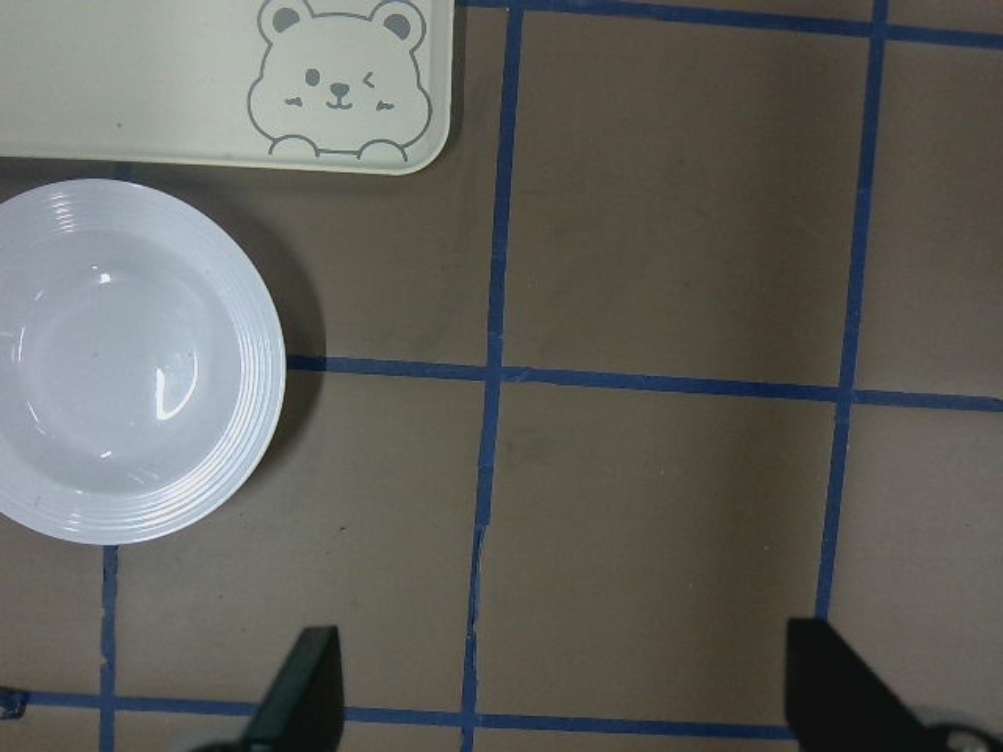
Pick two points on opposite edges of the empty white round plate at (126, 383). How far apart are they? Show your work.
Physical size ≈ 22.2 cm
Opposite edges: (143, 187), (143, 541)
Size in the image = 541 − 187 = 354 px
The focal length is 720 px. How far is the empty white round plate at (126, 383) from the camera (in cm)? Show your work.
Depth = focal length × physical size ÷ size in the image = 720 × 22.2 ÷ 354 = 45.2 cm
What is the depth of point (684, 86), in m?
0.472
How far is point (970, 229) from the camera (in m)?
0.486
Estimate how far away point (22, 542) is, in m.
0.480
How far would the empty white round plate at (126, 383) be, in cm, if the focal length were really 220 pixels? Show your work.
Depth = focal length × physical size ÷ size in the image = 220 × 22.2 ÷ 354 = 13.8 cm
